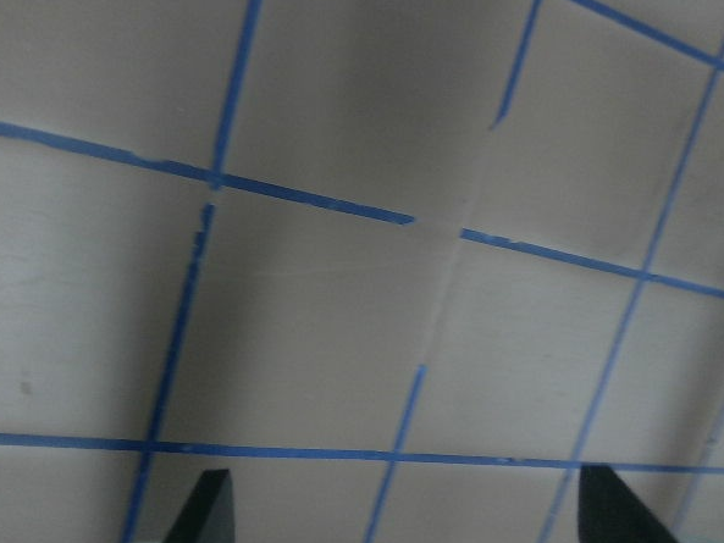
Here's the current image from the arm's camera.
**i need the depth for pixel (235, 220)
Report lengths in m. No need to be exact. Number only.**
0.48

**Find the depth of pixel (42, 276). Report lengths in m. No need to be exact. Number only.**
0.45

**Work out how far pixel (78, 431) is from the camera's viewpoint. Report lengths in m. No need to be exact. Number only.**
0.48

**i need the depth for pixel (465, 438)
Report lengths in m. No need to be exact. Number only.**
0.57

**I'm wondering how far pixel (372, 456) is from pixel (465, 438). Report lengths in m. No need to be exact. Number only.**
0.10

**For this image, determine the depth of pixel (372, 456). Report lengths in m. No need to be exact. Number only.**
0.55

**Range to pixel (644, 406) in m? No need to be exact. Number only.**
0.61

